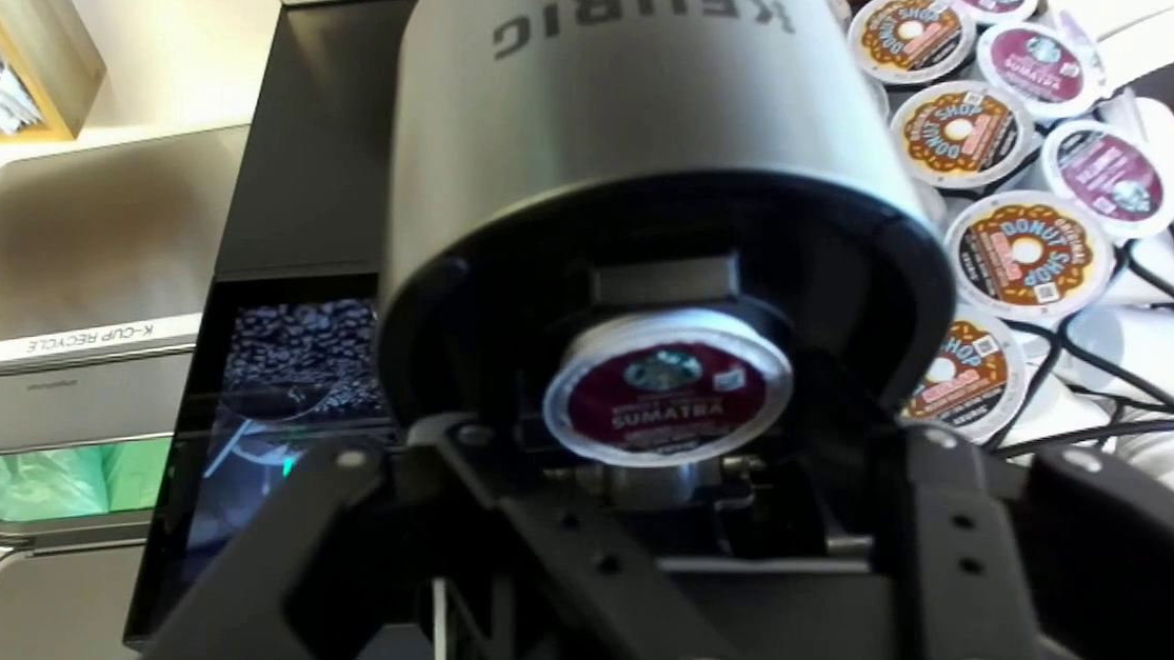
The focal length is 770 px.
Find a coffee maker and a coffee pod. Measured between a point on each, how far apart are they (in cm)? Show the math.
Coffee maker: pixel (657, 91), depth ~ 13.0 cm
Coffee pod: pixel (668, 397), depth ~ 15.8 cm
Offset across the image ~ 5.5 cm
Depth offset = 15.8 - 13.0 = 2.8 cm
Distance = sqrt(offset across the image**2 + depth offset**2) = sqrt(5.5**2 + 2.8**2) = 6.2 cm
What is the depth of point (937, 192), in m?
0.299
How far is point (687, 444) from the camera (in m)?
0.171
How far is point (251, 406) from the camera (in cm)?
24.3
